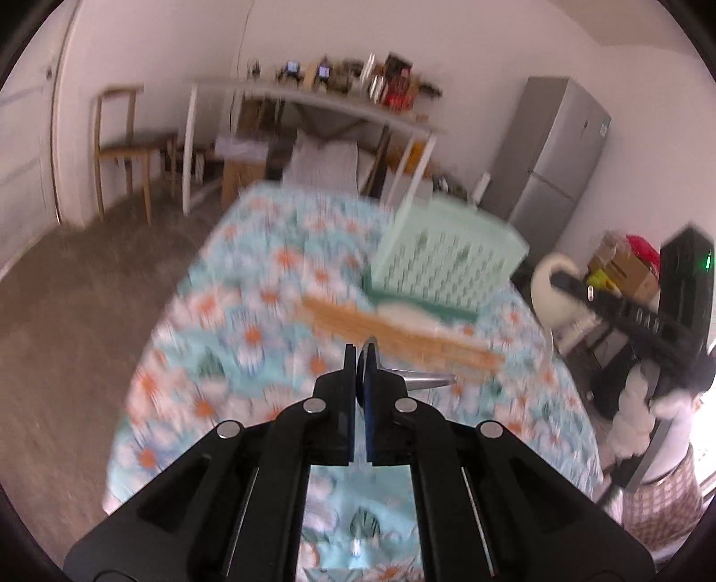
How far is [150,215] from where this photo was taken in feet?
3.461

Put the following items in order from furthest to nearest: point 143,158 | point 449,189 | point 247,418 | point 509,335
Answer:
point 449,189
point 143,158
point 509,335
point 247,418

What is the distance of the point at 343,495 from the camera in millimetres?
159

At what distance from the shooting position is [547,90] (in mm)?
1376

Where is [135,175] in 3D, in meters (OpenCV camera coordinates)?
(-1.426, -0.698, 1.212)

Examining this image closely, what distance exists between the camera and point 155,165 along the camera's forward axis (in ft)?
4.570

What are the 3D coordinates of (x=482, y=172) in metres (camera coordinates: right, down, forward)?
(1.131, -1.035, 2.200)

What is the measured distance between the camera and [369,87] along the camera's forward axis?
3.992ft

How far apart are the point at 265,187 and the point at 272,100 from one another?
167.1 cm

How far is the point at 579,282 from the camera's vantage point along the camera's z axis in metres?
0.164

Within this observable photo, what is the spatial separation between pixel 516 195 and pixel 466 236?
1.952 m

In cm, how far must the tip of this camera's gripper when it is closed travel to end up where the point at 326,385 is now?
3.7

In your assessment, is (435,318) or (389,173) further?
(389,173)

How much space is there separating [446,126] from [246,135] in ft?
5.334

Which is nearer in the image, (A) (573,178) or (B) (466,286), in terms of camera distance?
(B) (466,286)

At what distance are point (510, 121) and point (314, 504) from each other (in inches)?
108.75

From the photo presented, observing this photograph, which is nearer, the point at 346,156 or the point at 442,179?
the point at 346,156

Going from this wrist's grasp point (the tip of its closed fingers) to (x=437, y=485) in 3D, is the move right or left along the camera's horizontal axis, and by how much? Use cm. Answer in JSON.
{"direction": "right", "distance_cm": 1.9}

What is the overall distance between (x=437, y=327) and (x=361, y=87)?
1422 millimetres

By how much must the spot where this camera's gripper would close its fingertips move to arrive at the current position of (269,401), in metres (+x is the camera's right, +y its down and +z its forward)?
(-0.073, 0.061, 0.072)

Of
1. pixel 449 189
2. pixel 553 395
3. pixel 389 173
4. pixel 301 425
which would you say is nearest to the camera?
pixel 301 425

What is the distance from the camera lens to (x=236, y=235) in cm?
37.4

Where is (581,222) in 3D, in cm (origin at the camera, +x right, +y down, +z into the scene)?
(187.1, -52.3, 171.5)

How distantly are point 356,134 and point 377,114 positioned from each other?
3.759 feet

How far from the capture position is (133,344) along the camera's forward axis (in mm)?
631

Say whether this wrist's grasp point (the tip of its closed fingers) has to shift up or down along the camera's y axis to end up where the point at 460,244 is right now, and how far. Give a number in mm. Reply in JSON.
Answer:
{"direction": "up", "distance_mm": 82}

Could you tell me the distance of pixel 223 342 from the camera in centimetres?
22.4
